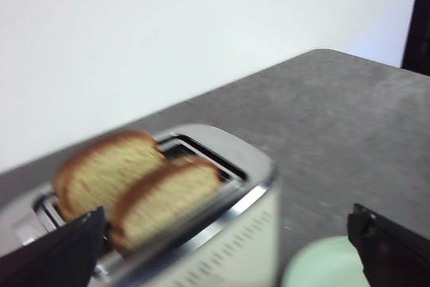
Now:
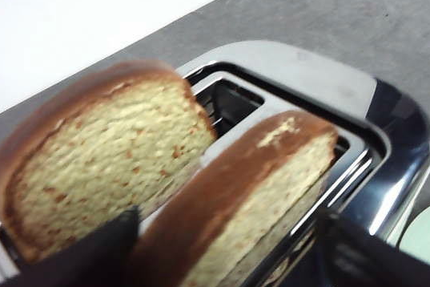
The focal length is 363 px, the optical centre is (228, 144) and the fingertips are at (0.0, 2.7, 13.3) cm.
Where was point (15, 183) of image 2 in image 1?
[69, 176]
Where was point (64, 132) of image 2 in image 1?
[93, 156]
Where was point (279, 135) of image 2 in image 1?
[185, 162]
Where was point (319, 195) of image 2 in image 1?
[212, 200]
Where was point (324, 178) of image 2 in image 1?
[215, 193]
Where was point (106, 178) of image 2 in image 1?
[108, 183]
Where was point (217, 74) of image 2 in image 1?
[177, 141]
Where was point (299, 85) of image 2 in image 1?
[216, 149]
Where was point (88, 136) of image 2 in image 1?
[103, 160]
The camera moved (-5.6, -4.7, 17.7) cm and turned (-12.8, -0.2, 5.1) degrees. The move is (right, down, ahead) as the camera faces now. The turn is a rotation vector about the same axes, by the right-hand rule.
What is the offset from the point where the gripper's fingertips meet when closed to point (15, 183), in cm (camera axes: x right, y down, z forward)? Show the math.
In image 1: (69, 176)
Lens distortion: small
With the camera's turn undone = (69, 176) rotated by (12.8, 0.2, -5.1) degrees = (70, 109)
Disparity in y = 109 - 183 = -74 px
Pixels from centre = 109 - 144 = -35 px
Depth = (focal length × move down - pixels from centre × move ahead) / disparity = (363 × (-4.7) - (-35) × 17.7) / (-74) = (-1706.1 - (-619.5)) / (-74) = -1086.6 / (-74) = 14.7 cm
Right of the camera = (x - centre x) × depth / focal length = (15 - 228) × 14.7 / 363 = -8.6 cm
Down from the camera = (y - centre y) × depth / focal length = (183 - 144) × 14.7 / 363 = 1.6 cm
Offset = (right, down, depth) - fingertips = (-8.6, 1.6, 14.7) - (0.0, 2.7, 13.3) = (-8.6, -1.1, 1.4) cm
Between the fingers? no
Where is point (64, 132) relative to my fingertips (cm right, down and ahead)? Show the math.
In image 1: (93, 156)
Lens distortion: small
With the camera's turn undone = (93, 156) rotated by (12.8, 0.2, -5.1) degrees = (91, 86)
Disparity in y = 86 - 132 = -46 px
Pixels from centre = 86 - 144 = -58 px
Depth = (focal length × move down - pixels from centre × move ahead) / disparity = (363 × (-4.7) - (-58) × 17.7) / (-46) = (-1706.1 - (-1026.6)) / (-46) = -679.5 / (-46) = 14.8 cm
Right of the camera = (x - centre x) × depth / focal length = (64 - 228) × 14.8 / 363 = -6.7 cm
Down from the camera = (y - centre y) × depth / focal length = (132 - 144) × 14.8 / 363 = -0.5 cm
Offset = (right, down, depth) - fingertips = (-6.7, -0.5, 14.8) - (0.0, 2.7, 13.3) = (-6.7, -3.2, 1.5) cm
Between the fingers? no
